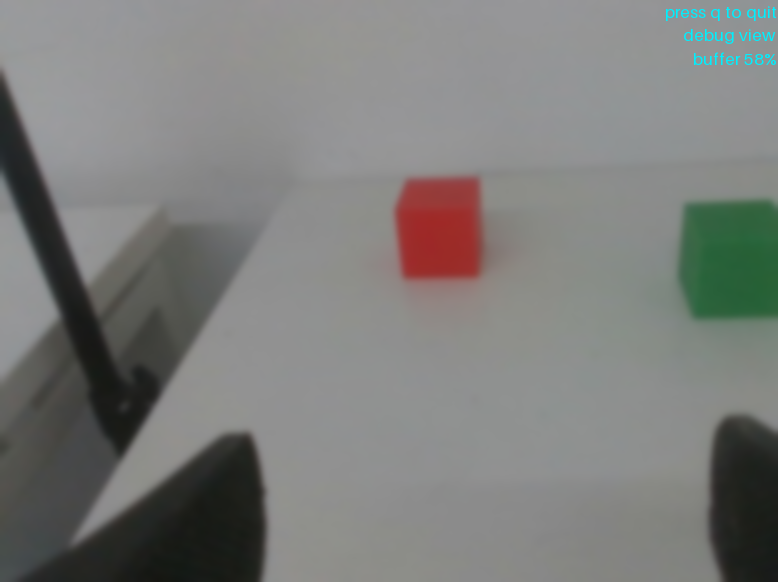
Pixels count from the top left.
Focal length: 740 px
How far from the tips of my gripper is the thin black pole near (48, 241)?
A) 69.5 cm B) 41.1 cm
B
